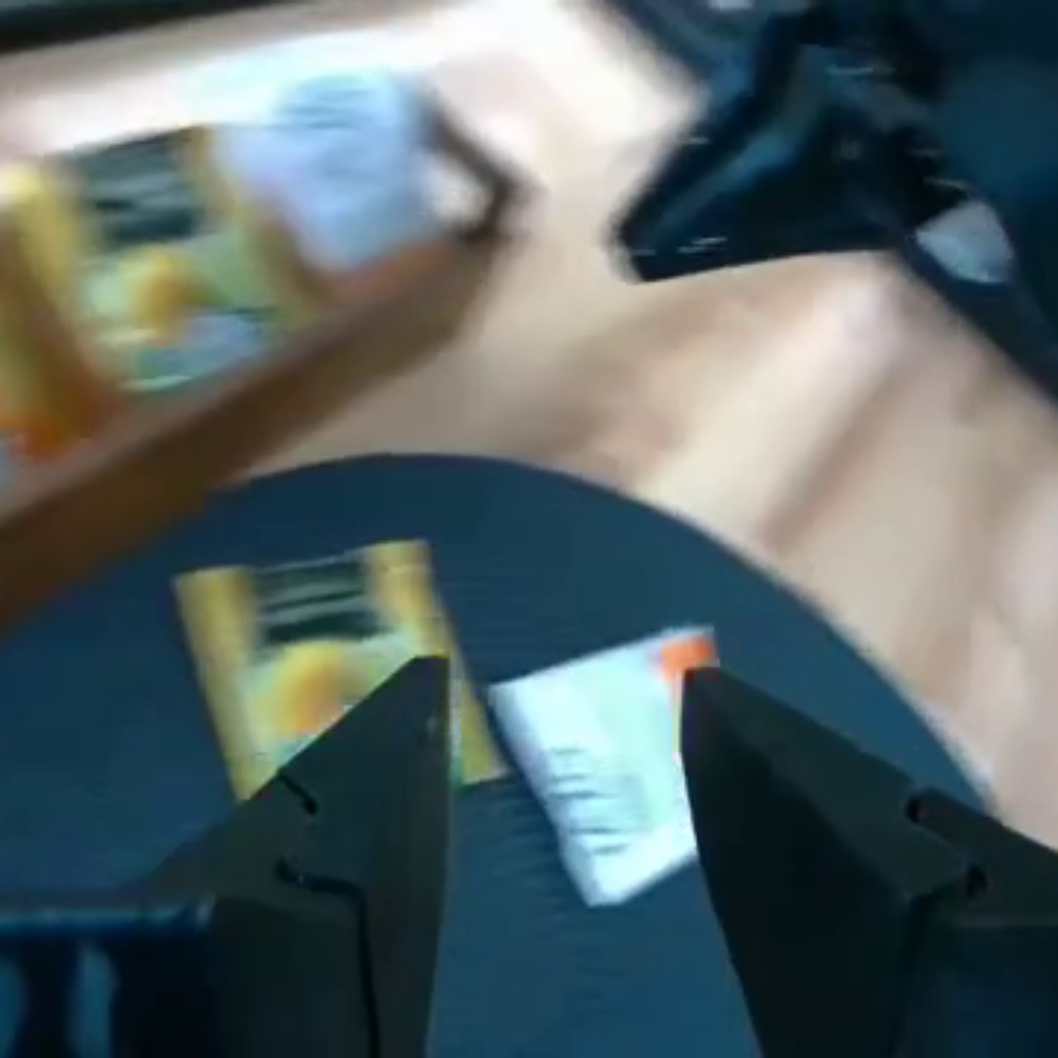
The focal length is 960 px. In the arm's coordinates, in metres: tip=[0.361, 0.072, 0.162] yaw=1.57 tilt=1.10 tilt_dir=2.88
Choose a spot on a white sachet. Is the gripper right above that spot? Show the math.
White sachet: pixel (603, 750)
Going straight down, the gripper lands at: (239, 1000)
Gap right in the picture ≈ 0.096 m
Gap up in the picture ≈ 0.078 m
Picture right, in the arm's axes = (cos(yaw), sin(yaw)) = (cos(1.57), sin(1.57)) = (0.001, 1.000)
Picture up, in the arm's axes = (-sin(yaw), cos(yaw)) = (-1.000, 0.001)
Move = gap right * picture right + gap up * picture up = 0.096 * (0.001, 1.000) + 0.078 * (-1.000, 0.001) = (-0.078, 0.096) m
New position = tip + move = (0.361, 0.072) + (-0.078, 0.096) = (0.283, 0.168) m
Length of the move = sqrt((-0.078)^2 + 0.096^2) = 0.124 m
Lined up (within 0.02 m)? 0.124 >= 0.02, so no
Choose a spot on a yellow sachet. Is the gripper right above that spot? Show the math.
Yellow sachet: pixel (315, 653)
Going straight down, the gripper lands at: (239, 1000)
Gap right in the picture ≈ 0.005 m
Gap up in the picture ≈ 0.089 m
Picture right, in the arm's axes = (cos(yaw), sin(yaw)) = (cos(1.57), sin(1.57)) = (0.001, 1.000)
Picture up, in the arm's axes = (-sin(yaw), cos(yaw)) = (-1.000, 0.001)
Move = gap right * picture right + gap up * picture up = 0.005 * (0.001, 1.000) + 0.089 * (-1.000, 0.001) = (-0.089, 0.005) m
New position = tip + move = (0.361, 0.072) + (-0.089, 0.005) = (0.272, 0.077) m
Length of the move = sqrt((-0.089)^2 + 0.005^2) = 0.089 m
Lined up (within 0.02 m)? 0.089 >= 0.02, so no
